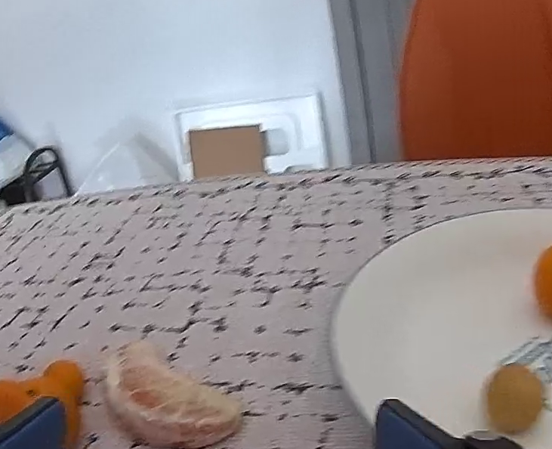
### Answer this for the image: the spot at pixel x=176, y=253 closer to the camera than the spot at pixel x=453, y=58?
1: No
2: Yes
2

### Using depth, how far is the spot at pixel x=374, y=98 from the spot at pixel x=245, y=345?
1: 458 millimeters
2: 255 millimeters
3: 822 millimeters
4: 1473 millimeters
4

### How far away does the spot at pixel x=350, y=438 sit from the point where this was shot?
1: 124 millimeters
2: 721 millimeters
3: 401 millimeters
4: 222 millimeters
4

### Tell me which of the spot at pixel x=245, y=345 and the spot at pixel x=285, y=31 is more distant from the lens.
1: the spot at pixel x=245, y=345
2: the spot at pixel x=285, y=31
2

### What's the distance to the spot at pixel x=42, y=98 from the camera position?
1: 1862 millimeters
2: 1213 millimeters
1

### Give the 3D distance separating the spot at pixel x=42, y=98 and the spot at pixel x=350, y=438.
1: 3461 millimeters
2: 1928 millimeters
2

